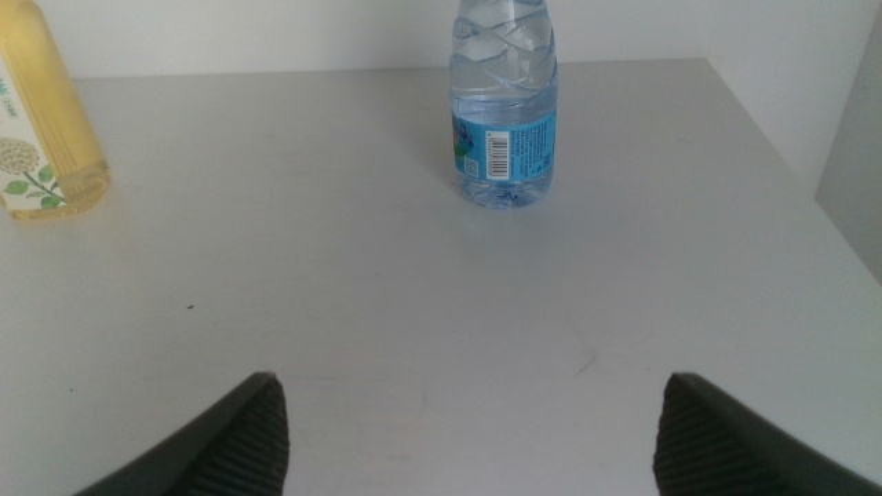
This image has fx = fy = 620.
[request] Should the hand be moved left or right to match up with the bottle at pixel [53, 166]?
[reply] left
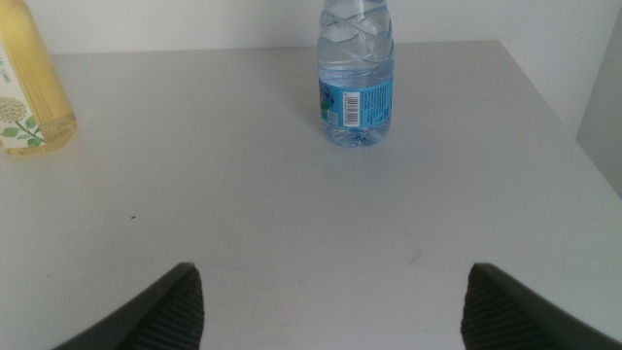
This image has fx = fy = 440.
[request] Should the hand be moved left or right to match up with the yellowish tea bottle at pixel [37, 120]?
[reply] left
